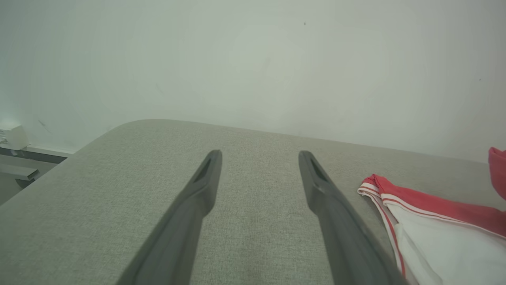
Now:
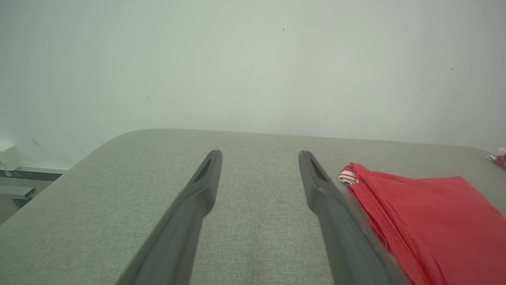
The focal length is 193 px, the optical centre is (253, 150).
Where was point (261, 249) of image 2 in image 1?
[270, 268]
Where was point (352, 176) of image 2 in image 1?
[375, 191]
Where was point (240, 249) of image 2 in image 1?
[247, 266]
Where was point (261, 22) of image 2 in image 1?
[283, 14]
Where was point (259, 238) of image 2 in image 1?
[269, 255]
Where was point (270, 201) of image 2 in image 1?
[282, 212]
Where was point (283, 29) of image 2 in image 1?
[305, 23]
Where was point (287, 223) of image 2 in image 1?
[300, 239]
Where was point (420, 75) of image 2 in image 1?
[447, 83]
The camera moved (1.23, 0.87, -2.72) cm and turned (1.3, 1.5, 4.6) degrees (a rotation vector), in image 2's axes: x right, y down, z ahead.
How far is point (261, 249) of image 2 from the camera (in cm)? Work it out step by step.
In image 1: (270, 268)
Lens distortion: small
With the camera's turn undone = (270, 268) rotated by (-1.3, -1.5, -4.6) degrees = (275, 272)
Parallax in y = 272 − 249 = 23 px
Pixels from centre = 272 − 150 = 122 px
Depth = (focal length × move down − pixels from centre × move ahead) / parallax = (193 × 0.87 − 122 × (-2.72)) / 23 = (167.91 − (-331.84)) / 23 = 499.75 / 23 = 21.7 cm
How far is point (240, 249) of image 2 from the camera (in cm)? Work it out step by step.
In image 1: (247, 266)
Lens distortion: small
With the camera's turn undone = (247, 266) rotated by (-1.3, -1.5, -4.6) degrees = (251, 272)
Parallax in y = 272 − 249 = 23 px
Pixels from centre = 272 − 150 = 122 px
Depth = (focal length × move down − pixels from centre × move ahead) / parallax = (193 × 0.87 − 122 × (-2.72)) / 23 = (167.91 − (-331.84)) / 23 = 499.75 / 23 = 21.7 cm
